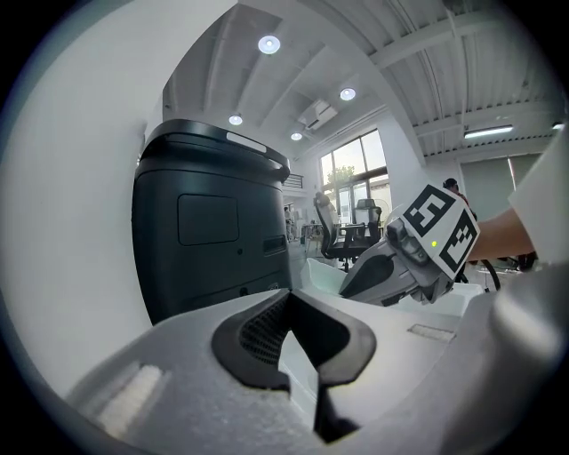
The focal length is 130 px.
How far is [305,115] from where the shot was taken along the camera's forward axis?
14.663ft

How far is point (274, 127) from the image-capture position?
16.424 feet

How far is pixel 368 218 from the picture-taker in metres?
2.219

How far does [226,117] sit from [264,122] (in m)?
1.530

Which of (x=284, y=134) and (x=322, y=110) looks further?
(x=284, y=134)

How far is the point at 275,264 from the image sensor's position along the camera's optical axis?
1.559ft

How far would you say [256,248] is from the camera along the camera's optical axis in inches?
16.29

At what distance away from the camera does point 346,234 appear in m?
1.322

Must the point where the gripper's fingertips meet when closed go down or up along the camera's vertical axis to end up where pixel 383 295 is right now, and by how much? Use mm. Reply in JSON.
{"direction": "down", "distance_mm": 32}

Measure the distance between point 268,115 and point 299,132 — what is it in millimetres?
1576

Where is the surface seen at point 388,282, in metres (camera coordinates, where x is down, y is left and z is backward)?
(0.072, -0.129, -0.138)

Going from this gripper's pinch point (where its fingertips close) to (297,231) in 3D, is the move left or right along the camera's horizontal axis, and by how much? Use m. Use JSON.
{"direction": "right", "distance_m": 0.444}

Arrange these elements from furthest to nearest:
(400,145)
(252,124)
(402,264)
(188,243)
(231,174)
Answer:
(252,124) > (400,145) > (231,174) > (188,243) > (402,264)

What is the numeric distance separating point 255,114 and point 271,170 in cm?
571.9

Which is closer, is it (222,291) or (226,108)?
(222,291)

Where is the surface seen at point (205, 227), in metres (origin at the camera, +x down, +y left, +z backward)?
(0.006, 0.198, -0.303)

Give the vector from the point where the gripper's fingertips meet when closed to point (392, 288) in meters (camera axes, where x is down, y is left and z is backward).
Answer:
(0.023, -0.121, -0.019)

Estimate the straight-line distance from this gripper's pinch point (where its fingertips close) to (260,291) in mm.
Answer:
357

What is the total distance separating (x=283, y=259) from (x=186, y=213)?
1.197ft

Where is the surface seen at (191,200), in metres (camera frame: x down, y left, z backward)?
(-0.060, 0.226, -0.280)

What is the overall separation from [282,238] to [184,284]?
0.356m

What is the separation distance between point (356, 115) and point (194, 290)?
20.023 ft

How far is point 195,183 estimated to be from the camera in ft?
0.938

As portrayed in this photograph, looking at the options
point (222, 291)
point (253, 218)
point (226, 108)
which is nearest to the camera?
point (222, 291)

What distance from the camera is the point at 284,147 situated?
5.862 m

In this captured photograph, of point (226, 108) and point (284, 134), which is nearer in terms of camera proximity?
point (226, 108)

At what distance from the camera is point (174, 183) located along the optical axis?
25.3 centimetres
